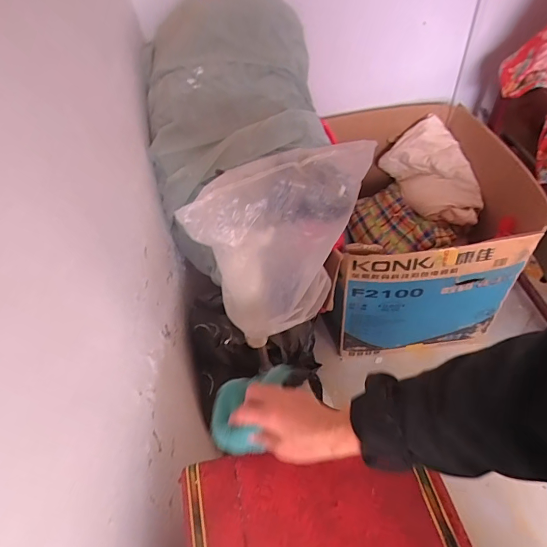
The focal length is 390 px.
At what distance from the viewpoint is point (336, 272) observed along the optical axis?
3.565 ft

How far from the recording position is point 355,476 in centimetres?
51.6

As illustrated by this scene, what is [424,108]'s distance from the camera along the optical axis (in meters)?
1.366

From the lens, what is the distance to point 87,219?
0.710m

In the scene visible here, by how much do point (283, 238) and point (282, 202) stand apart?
0.230 ft

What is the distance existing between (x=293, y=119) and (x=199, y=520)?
31.08 inches

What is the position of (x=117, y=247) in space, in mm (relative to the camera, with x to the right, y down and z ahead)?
(-298, -50, 750)

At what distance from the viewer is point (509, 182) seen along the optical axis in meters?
1.215

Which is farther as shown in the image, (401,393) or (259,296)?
(259,296)

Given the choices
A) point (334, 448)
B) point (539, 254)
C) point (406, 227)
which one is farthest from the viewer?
point (406, 227)

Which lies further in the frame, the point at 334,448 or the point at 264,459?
the point at 264,459

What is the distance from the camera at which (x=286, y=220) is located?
0.540 meters

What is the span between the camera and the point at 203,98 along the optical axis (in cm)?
92.1

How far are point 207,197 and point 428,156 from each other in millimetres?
1173

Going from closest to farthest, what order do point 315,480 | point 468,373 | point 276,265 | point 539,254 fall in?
1. point 468,373
2. point 315,480
3. point 276,265
4. point 539,254

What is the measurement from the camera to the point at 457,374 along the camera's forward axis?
0.376 meters

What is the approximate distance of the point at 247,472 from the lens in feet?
1.729

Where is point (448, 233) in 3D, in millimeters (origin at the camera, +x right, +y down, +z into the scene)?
(610, -141, 1371)

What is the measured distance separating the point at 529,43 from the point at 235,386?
4.057ft

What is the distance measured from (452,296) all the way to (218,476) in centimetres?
86.7

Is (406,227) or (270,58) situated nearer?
(270,58)

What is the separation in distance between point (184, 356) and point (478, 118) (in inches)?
47.61

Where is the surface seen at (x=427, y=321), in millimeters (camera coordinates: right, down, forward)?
(478, 148, 1226)
